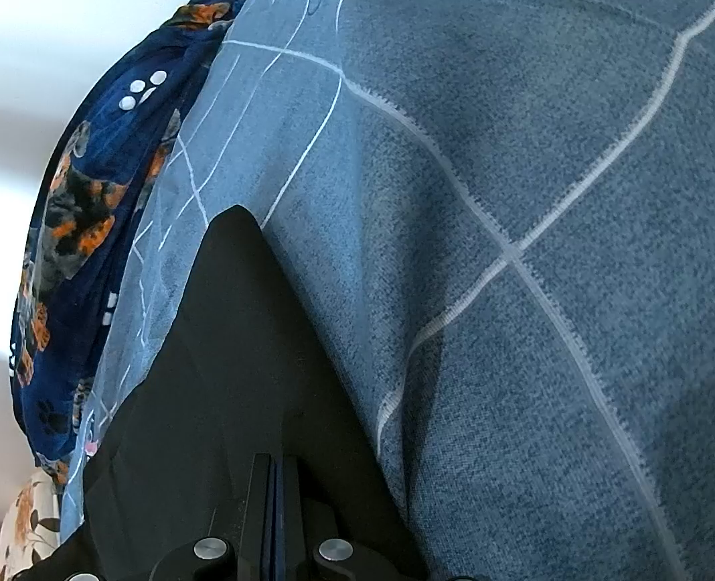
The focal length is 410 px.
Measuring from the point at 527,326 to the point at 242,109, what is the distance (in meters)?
0.248

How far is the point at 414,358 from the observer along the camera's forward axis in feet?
0.308

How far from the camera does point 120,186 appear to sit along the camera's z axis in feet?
1.350

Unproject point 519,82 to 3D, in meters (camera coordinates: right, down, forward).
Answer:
(0.043, -0.054, 0.090)

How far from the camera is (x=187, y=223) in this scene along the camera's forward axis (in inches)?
10.64

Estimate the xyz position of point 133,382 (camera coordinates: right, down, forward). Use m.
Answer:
(-0.179, 0.071, 0.290)

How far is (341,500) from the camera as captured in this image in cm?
8.8

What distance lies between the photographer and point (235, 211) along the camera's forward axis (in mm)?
163

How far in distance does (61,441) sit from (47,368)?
15.1 cm

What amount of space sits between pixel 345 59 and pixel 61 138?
545 mm

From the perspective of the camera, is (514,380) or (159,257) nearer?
(514,380)

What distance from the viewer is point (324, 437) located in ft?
0.326

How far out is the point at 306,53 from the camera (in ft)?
0.653

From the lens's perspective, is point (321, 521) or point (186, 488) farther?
point (186, 488)

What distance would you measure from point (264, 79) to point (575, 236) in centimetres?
23.2

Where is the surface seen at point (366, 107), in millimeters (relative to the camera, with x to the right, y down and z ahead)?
(4, -50, 106)

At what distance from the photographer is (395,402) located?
0.090m

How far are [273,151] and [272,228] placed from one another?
49mm

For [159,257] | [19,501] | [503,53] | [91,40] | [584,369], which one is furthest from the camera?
[19,501]

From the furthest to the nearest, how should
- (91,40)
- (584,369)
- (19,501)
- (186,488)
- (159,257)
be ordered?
(19,501) → (91,40) → (159,257) → (186,488) → (584,369)

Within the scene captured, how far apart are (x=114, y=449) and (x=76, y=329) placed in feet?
0.986

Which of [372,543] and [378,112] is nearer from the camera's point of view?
[372,543]

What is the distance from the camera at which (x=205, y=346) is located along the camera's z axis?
0.153 meters
